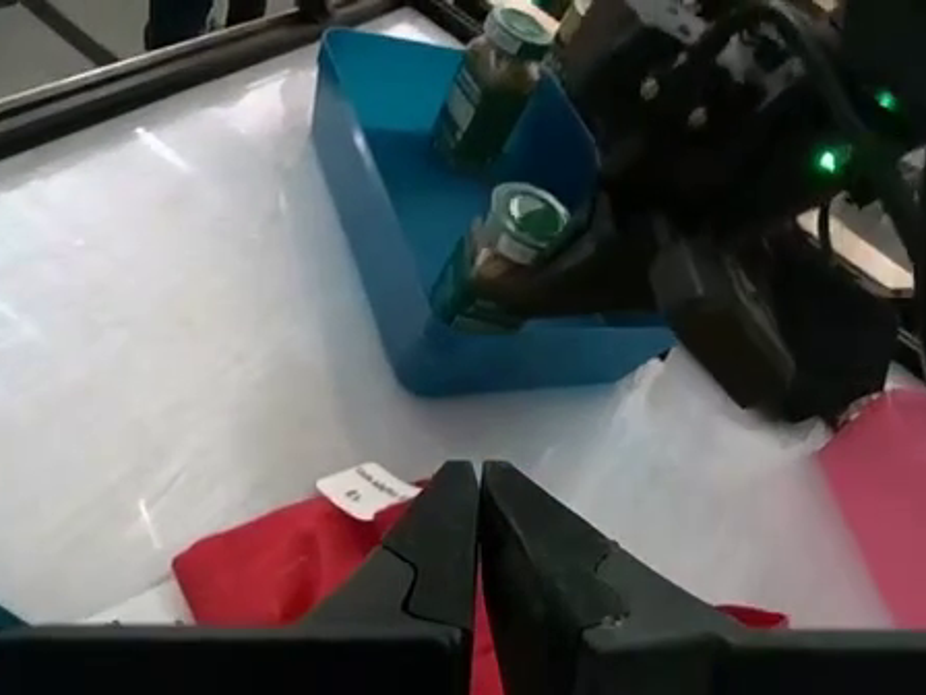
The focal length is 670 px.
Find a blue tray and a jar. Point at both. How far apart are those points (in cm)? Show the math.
Blue tray: at (377, 199), depth ≈ 36.0 cm
Jar: at (495, 81), depth ≈ 44.2 cm
Gap in the image plane ≈ 12.4 cm
Depth gap = 44.2 − 36.0 = 8.2 cm
Straight-line distance = √(gap in the image plane² + depth gap²) = √(12.4² + 8.2²) = 14.9 cm
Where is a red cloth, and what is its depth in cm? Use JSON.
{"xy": [257, 571], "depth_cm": 26.2}
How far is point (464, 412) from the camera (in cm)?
37.7
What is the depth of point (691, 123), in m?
0.223
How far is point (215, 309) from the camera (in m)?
0.356
